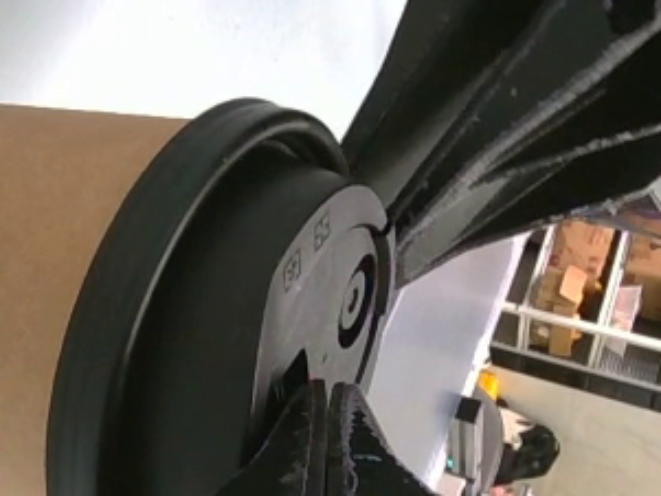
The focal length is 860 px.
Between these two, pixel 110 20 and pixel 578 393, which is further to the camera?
pixel 578 393

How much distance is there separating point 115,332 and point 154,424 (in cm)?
1.5

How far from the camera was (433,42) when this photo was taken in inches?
6.72

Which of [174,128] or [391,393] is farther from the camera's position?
[391,393]

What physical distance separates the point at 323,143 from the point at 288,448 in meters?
0.069

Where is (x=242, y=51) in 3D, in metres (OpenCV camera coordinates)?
(-0.031, -0.070, 0.312)

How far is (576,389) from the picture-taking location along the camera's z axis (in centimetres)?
472.9

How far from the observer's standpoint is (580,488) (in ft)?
16.048

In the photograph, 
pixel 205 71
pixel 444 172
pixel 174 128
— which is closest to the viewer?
pixel 174 128

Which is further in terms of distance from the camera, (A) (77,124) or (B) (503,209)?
(B) (503,209)

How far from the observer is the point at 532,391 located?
4.846 metres

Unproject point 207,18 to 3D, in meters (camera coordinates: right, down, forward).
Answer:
(-0.040, -0.075, 0.286)

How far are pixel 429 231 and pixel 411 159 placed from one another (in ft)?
0.054

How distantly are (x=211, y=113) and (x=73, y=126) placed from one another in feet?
0.081

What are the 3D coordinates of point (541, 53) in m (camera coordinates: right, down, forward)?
(0.039, -0.036, 0.160)

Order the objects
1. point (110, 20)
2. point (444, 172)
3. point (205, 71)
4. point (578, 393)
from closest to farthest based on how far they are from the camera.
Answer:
point (444, 172), point (110, 20), point (205, 71), point (578, 393)

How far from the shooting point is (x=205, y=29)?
11.25 inches

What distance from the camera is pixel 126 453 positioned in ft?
0.392

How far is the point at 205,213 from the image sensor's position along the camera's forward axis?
5.04 inches

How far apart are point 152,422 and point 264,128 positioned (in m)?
0.050

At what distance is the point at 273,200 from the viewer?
133 millimetres

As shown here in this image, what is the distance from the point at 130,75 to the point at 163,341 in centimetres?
15.0

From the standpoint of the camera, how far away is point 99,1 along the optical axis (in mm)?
232
